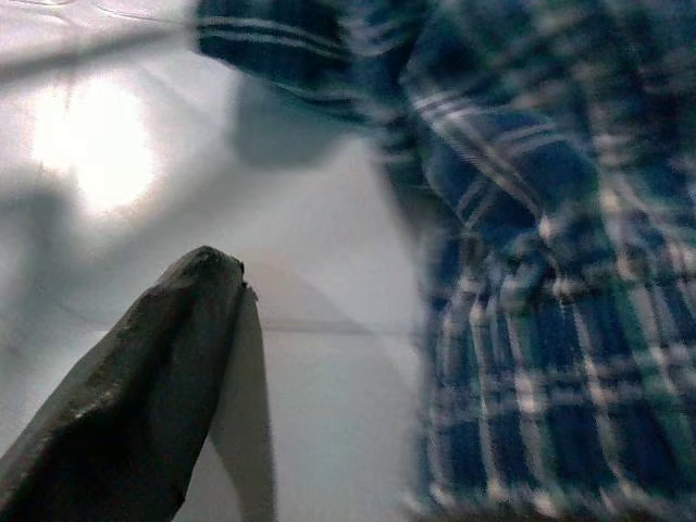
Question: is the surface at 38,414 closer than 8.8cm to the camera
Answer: yes

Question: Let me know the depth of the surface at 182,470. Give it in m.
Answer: 0.068m

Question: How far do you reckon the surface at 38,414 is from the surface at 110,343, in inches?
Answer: 0.5in

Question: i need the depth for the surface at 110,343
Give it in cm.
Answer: 6.8cm

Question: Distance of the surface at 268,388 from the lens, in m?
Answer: 0.094m

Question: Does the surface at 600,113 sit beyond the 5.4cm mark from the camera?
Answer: yes

